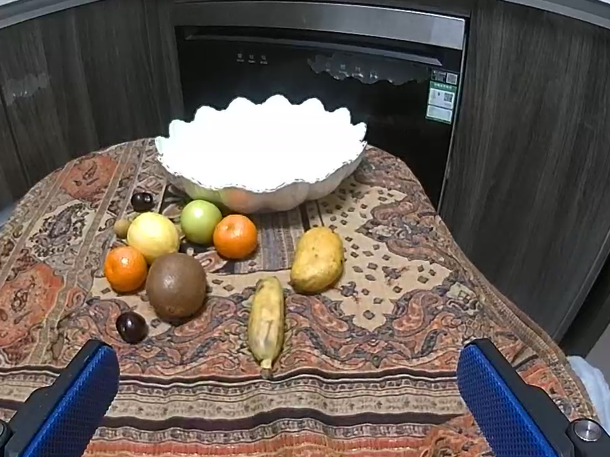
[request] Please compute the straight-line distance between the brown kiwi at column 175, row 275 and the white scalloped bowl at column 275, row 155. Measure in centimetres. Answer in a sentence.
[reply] The vector from the brown kiwi at column 175, row 275 to the white scalloped bowl at column 275, row 155 has a length of 31.0 centimeters.
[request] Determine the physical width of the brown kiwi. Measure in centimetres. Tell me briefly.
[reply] The brown kiwi has a width of 5.6 centimeters.
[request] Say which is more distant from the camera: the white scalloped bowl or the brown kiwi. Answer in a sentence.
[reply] In terms of distance to the camera, between the white scalloped bowl and the brown kiwi the larger belongs to the white scalloped bowl.
